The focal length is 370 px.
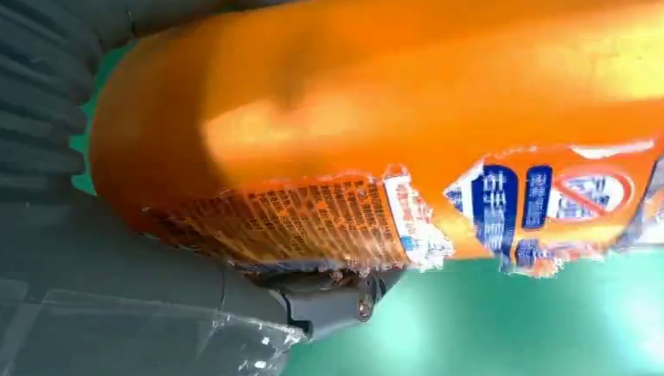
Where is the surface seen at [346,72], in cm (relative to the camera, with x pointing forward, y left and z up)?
(7.9, -0.3, 2.4)

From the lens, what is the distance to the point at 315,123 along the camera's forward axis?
80 millimetres

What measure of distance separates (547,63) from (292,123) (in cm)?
5.1

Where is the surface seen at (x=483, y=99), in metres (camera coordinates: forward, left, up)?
(0.071, -0.029, 0.017)

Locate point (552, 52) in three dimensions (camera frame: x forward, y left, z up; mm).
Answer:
(67, -41, 25)

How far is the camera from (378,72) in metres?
0.077

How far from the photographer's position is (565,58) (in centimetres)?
6.7

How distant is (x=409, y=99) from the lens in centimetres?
7.5

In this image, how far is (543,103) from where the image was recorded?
0.069m

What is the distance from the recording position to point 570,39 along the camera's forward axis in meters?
0.067

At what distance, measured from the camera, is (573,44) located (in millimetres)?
67

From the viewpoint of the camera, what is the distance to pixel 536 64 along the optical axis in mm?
68

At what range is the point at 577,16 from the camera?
0.217ft
